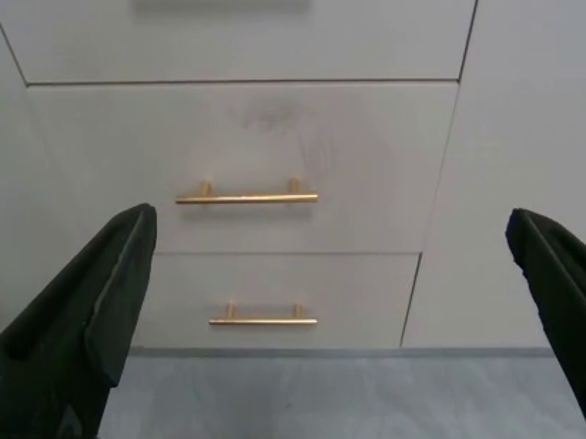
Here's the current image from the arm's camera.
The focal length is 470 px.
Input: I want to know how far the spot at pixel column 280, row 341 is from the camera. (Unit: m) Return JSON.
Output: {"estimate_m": 0.663}
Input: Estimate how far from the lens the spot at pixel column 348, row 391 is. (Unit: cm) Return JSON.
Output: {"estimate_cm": 71.7}
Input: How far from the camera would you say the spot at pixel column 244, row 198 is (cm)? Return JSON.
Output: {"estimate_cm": 46.6}
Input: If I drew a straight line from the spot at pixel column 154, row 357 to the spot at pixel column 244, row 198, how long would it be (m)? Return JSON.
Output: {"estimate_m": 0.427}
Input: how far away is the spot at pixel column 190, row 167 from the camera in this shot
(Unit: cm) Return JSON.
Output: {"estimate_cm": 46.2}
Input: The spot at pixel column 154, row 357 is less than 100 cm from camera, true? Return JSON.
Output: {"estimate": true}
